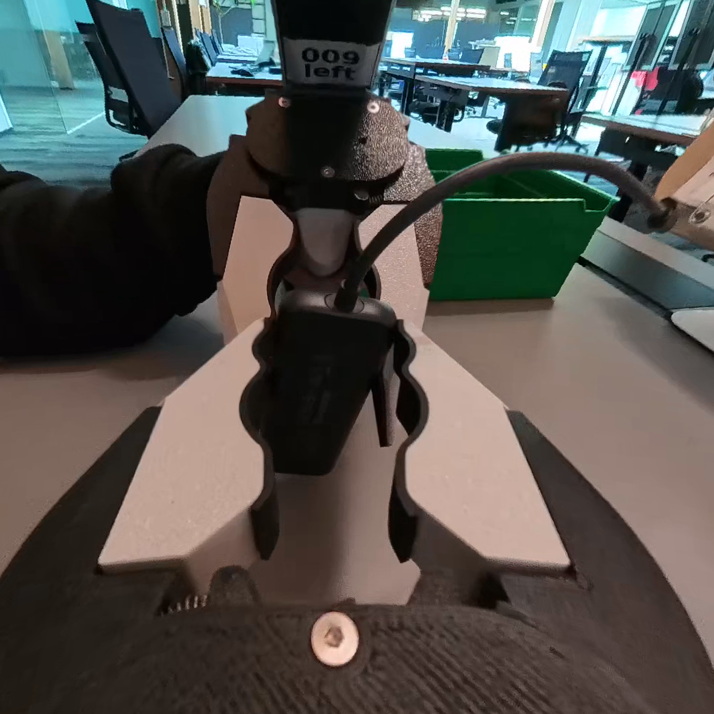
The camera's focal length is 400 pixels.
- I need to know which is nearer the camera, the point at 634,165 or the green bin at 504,241.
a) the point at 634,165
b) the green bin at 504,241
- b
- Who is nearer to the camera, the dark sleeve at 10,215 or the hub at 311,397?
a) the dark sleeve
b) the hub
- b
- does the camera sit more than 7000 mm from the point at 535,97
a) No
b) Yes
- a
- How much greater is the camera distance to the point at 545,179 than to the point at 376,488?
a) 605 mm
b) 368 mm
c) 223 mm
- c
- What depth would a depth sensor at the camera report for the point at 58,404?
a) 535 mm
b) 253 mm
- b
- Need depth of the point at 199,211 from the camera.
a) 26 mm
b) 251 mm
c) 118 mm
d) 55 mm
- b
